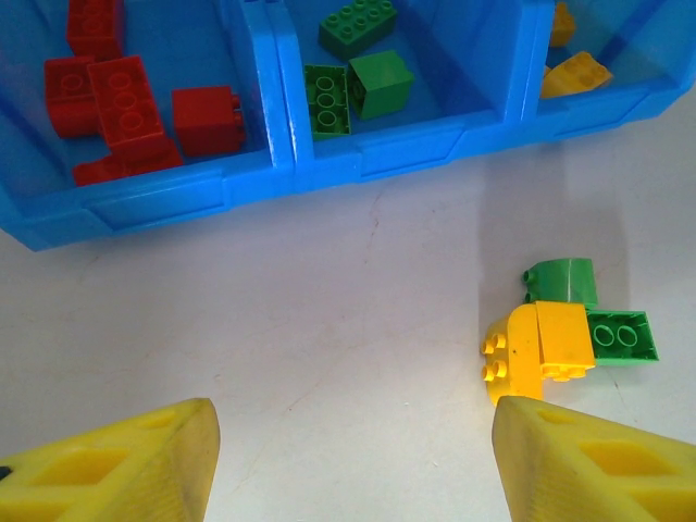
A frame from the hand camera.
Prompt: When the yellow brick at (511, 372) is spotted after the green lego at (381, 81) during a straight side-to-side glance across the photo, toward which side, right or left, is the glance moving?
(A) right (B) left
Response: (A) right

Prompt: Which side edge of the image does the green lego at (381, 81) manage to be nearer to than the yellow brick at (511, 372), right or left?
(A) right (B) left
Response: (B) left

